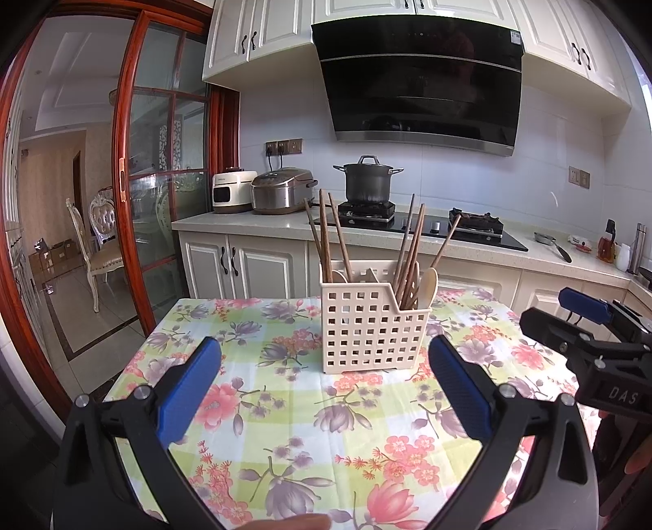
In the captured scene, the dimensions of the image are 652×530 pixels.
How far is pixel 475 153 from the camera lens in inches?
39.58

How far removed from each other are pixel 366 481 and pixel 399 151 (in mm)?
1320

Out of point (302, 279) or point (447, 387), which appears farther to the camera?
point (302, 279)

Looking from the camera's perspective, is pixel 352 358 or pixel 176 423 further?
pixel 352 358

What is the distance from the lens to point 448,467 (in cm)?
18.6

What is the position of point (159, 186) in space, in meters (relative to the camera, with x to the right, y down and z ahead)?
(-0.939, -0.465, 1.146)

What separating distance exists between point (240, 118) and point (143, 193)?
0.828m

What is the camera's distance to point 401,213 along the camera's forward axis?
1141 mm

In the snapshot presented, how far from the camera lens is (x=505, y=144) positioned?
2.757 ft

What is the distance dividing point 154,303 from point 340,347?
1.372m

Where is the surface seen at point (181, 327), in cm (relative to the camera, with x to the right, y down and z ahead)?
(-28.8, 11.8, 43.9)

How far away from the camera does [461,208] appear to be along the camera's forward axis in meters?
1.136

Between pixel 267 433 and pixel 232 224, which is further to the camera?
pixel 232 224

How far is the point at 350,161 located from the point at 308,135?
0.985 feet

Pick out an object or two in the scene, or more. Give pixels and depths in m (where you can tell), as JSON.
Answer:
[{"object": "pot", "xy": [369, 184], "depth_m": 0.941}, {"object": "cream perforated utensil basket", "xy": [373, 328], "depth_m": 0.316}, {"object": "rice cooker", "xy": [280, 192], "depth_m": 1.098}, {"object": "wooden spoon", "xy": [428, 285], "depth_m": 0.304}, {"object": "glass sliding door", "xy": [162, 184]}]

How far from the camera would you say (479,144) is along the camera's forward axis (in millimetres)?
908

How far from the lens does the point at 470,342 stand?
400 mm

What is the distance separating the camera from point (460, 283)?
72.2 centimetres
